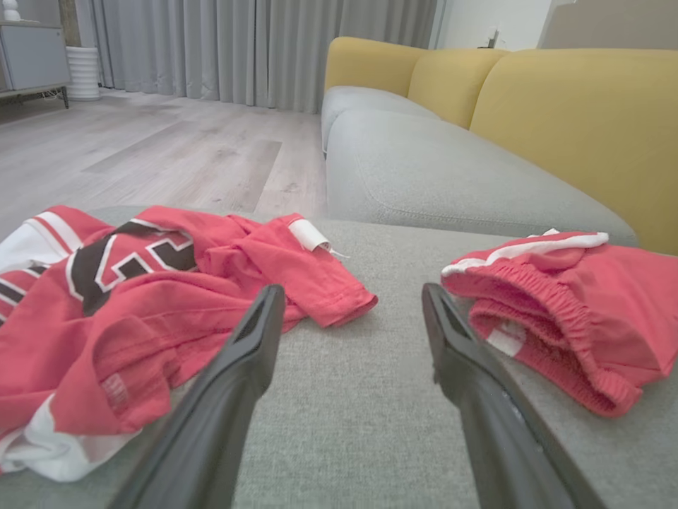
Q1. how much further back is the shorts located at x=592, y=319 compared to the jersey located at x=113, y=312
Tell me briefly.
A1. 2.7 centimetres behind.

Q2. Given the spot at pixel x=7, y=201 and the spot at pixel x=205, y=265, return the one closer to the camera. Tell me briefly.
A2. The nearer one is the spot at pixel x=205, y=265.

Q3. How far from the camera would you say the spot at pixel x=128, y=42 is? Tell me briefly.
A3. 312.4 centimetres.

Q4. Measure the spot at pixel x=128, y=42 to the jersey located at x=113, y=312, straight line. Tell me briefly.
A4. They're about 395.4 centimetres apart.

